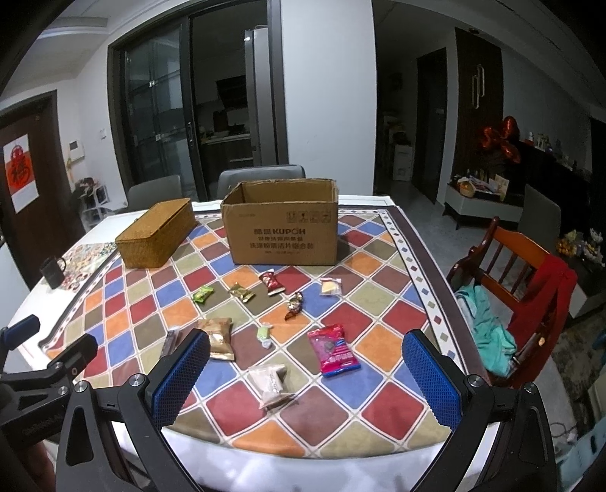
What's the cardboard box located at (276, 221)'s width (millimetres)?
229 mm
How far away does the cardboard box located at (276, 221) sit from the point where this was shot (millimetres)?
446 mm
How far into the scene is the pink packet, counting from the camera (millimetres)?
331 mm
